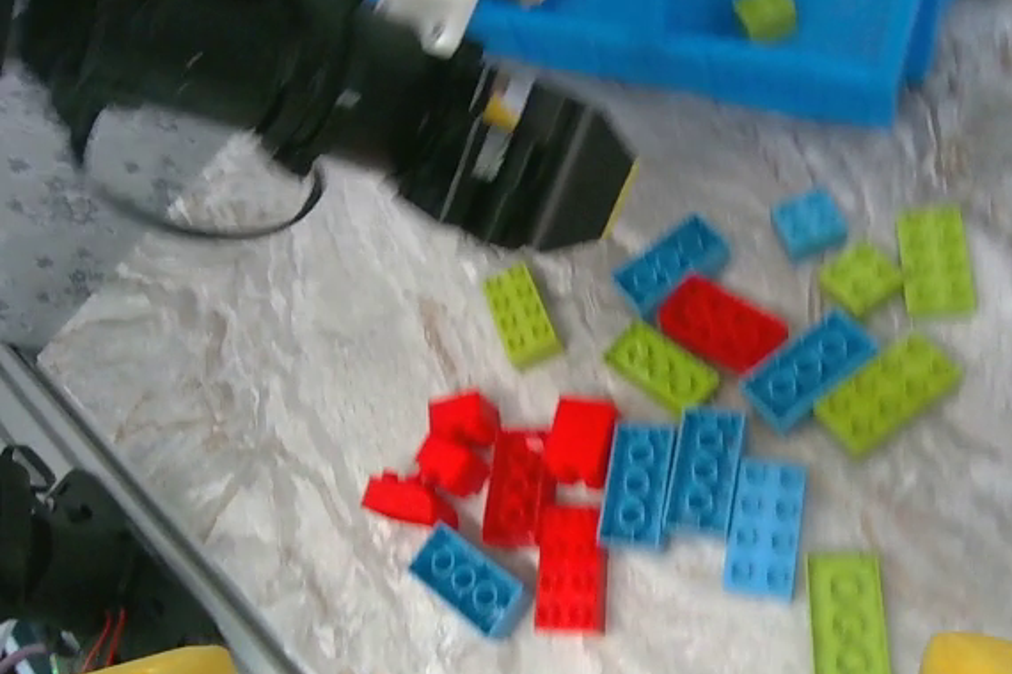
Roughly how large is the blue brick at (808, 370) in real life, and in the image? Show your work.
Real size ≈ 6.7 cm
Opposite edges: (758, 411), (862, 327)
Size in pixels = √((862 - 758)² + (411 - 327)²) = 134 px
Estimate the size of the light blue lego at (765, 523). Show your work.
Real size ≈ 6.3 cm
Opposite edges: (756, 594), (774, 463)
Size in pixels = √((774 - 756)² + (594 - 463)²) = 132 px
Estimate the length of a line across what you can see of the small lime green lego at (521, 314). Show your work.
Real size ≈ 3.3 cm
Opposite edges: (495, 326), (544, 305)
Size in pixels = √((544 - 495)² + (326 - 305)²) = 53 px
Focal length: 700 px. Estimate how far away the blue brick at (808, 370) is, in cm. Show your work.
Distance = focal length · real size / size in pixels = 700 · 6.7 / 134 = 35.0 cm
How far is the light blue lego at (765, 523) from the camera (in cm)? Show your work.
Distance = focal length · real size / size in pixels = 700 · 6.3 / 132 = 33.4 cm
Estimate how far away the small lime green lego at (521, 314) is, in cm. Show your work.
Distance = focal length · real size / size in pixels = 700 · 3.3 / 53 = 43.6 cm
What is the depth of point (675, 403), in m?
0.371
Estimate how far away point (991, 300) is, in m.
0.352
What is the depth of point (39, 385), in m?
0.575
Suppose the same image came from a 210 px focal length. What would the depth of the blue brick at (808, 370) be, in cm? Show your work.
Distance = focal length · real size / size in pixels = 210 · 6.7 / 134 = 10.5 cm
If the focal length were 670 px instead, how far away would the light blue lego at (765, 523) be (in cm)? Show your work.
Distance = focal length · real size / size in pixels = 670 · 6.3 / 132 = 32.0 cm
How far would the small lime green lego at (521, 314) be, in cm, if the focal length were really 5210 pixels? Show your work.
Distance = focal length · real size / size in pixels = 5210 · 3.3 / 53 = 324.4 cm
